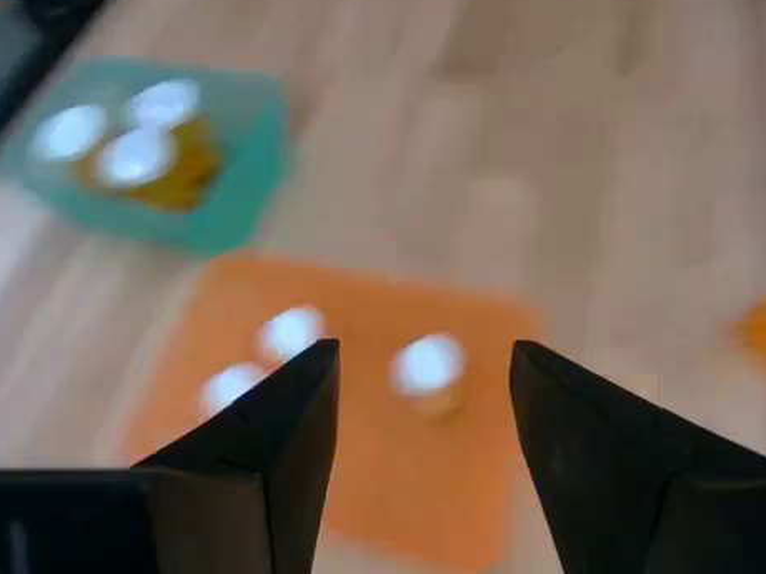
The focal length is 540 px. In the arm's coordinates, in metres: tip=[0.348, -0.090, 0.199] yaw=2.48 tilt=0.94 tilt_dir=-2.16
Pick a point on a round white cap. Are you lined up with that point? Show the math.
Round white cap: at (430, 360)
Where the gripper would land if lowered vertically: (437, 535)
Offset right in the image ≈ 0.002 m
Offset up in the image ≈ 0.069 m
Image right, in the arm's axes = (cos(yaw), sin(yaw)) = (cos(2.48), sin(2.48)) = (-0.789, 0.614)
Image up, in the arm's axes = (-sin(yaw), cos(yaw)) = (-0.614, -0.789)
Move = offset right × image right + offset up × image up = 0.002 × (-0.789, 0.614) + 0.069 × (-0.614, -0.789) = (-0.044, -0.053) m
Target = tip + move = (0.348, -0.090) + (-0.044, -0.053) = (0.304, -0.143) m
Distance to move = √((-0.044)² + (-0.053)²) = 0.069 m
Lined up (within 0.02 m)? 0.069 ≥ 0.02, so no
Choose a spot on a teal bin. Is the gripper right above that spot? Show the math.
Teal bin: at (242, 97)
Where the gripper would land if lowered vertically: (437, 535)
Offset right in the image ≈ -0.124 m
Offset up in the image ≈ 0.293 m
Image right, in the arm's axes = (cos(yaw), sin(yaw)) = (cos(2.48), sin(2.48)) = (-0.789, 0.614)
Image up, in the arm's axes = (-sin(yaw), cos(yaw)) = (-0.614, -0.789)
Move = offset right × image right + offset up × image up = -0.124 × (-0.789, 0.614) + 0.293 × (-0.614, -0.789) = (-0.082, -0.307) m
Target = tip + move = (0.348, -0.090) + (-0.082, -0.307) = (0.266, -0.397) m
Distance to move = √((-0.082)² + (-0.307)²) = 0.318 m
Lined up (within 0.02 m)? 0.318 ≥ 0.02, so no
